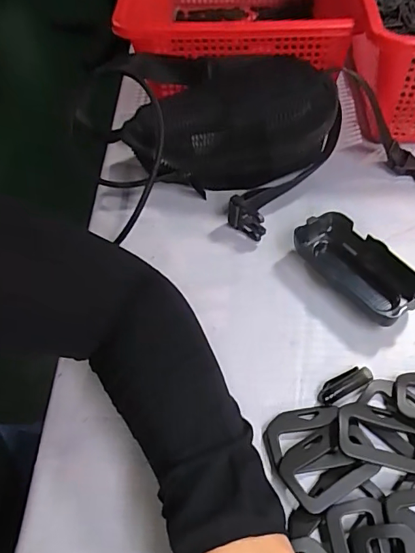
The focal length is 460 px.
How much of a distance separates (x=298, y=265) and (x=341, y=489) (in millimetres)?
187

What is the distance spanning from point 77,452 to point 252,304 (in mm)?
167

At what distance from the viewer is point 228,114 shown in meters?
0.417

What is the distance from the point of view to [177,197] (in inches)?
17.79

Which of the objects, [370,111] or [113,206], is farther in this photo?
[370,111]

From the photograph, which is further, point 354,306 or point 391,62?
point 391,62

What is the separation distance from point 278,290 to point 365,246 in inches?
3.19

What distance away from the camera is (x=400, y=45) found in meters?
0.387

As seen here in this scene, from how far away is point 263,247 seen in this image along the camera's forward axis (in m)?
0.403

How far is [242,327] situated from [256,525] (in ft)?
0.553

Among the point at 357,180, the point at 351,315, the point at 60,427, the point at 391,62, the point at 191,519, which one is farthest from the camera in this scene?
the point at 357,180

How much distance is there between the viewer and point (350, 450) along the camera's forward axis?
0.272m

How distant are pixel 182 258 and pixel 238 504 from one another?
234 mm

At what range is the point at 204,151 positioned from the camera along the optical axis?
0.422 meters

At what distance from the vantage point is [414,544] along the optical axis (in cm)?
23.5

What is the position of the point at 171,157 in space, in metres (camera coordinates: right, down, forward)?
(-0.030, -0.104, 0.428)

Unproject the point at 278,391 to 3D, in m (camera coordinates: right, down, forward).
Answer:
(0.051, 0.081, 0.316)

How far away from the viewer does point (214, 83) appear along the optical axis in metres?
0.441

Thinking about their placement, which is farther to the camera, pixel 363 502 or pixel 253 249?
pixel 253 249

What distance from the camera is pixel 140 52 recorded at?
470mm

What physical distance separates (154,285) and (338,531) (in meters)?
0.188

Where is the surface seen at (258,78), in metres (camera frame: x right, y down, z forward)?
(0.047, -0.172, 0.428)

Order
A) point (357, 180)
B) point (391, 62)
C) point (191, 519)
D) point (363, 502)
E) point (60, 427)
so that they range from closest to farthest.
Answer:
1. point (191, 519)
2. point (363, 502)
3. point (60, 427)
4. point (391, 62)
5. point (357, 180)
